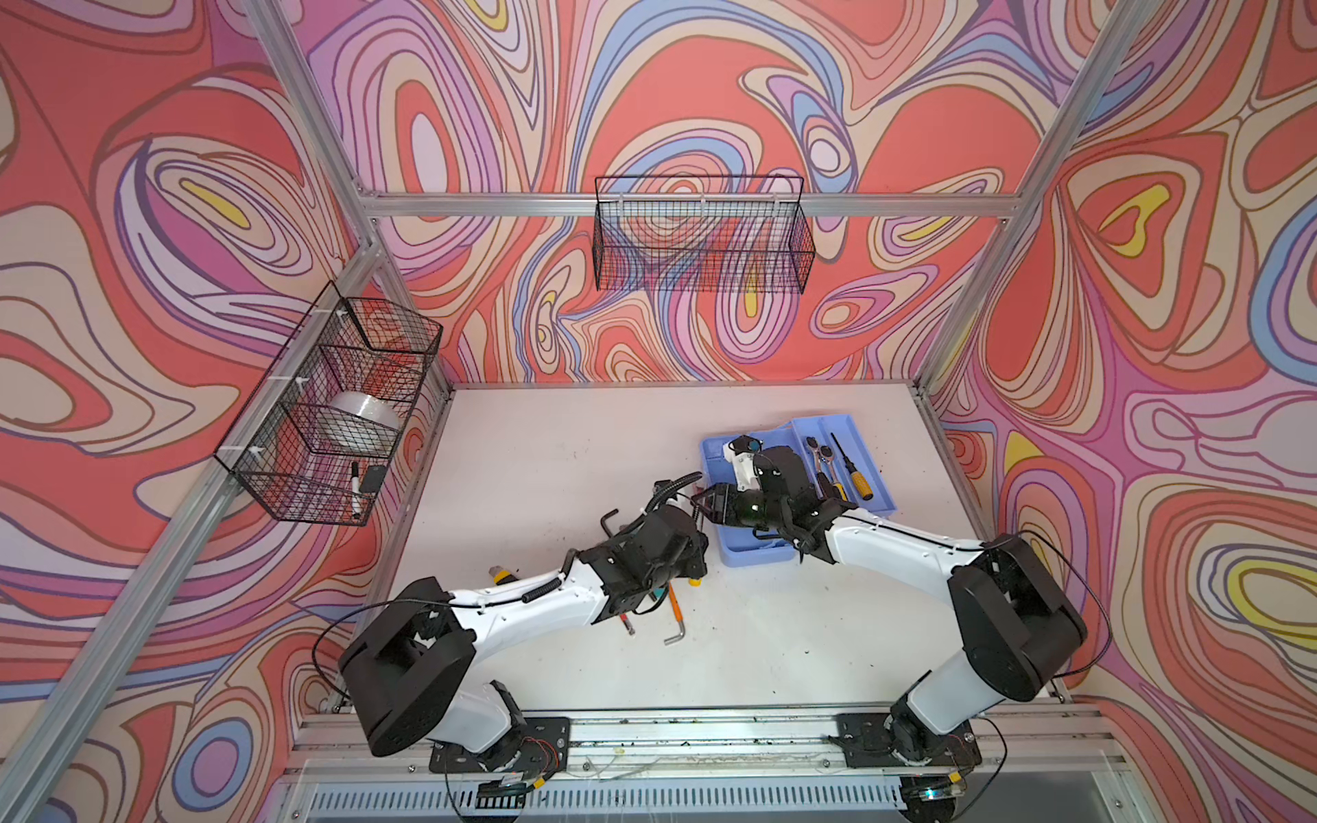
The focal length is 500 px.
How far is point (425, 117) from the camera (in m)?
0.82
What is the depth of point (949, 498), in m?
1.04
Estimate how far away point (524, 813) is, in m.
0.70
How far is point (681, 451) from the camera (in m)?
1.11
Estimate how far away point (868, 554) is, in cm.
59.7
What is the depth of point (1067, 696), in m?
0.84
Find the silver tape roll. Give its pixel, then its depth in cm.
(363, 403), 75.4 cm
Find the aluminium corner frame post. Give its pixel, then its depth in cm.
(1124, 25), 72.1 cm
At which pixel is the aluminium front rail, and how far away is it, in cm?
(1090, 733), 77.4 cm
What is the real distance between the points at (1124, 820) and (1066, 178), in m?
0.98
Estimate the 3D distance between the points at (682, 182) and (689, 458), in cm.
54.6
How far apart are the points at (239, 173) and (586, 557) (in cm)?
68.9
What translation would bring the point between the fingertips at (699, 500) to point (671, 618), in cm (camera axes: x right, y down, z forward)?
-4.8, 20.5, -1.1
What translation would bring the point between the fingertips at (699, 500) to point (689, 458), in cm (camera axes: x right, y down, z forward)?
-0.7, -6.3, 21.4
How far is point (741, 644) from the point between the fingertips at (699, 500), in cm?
25.2
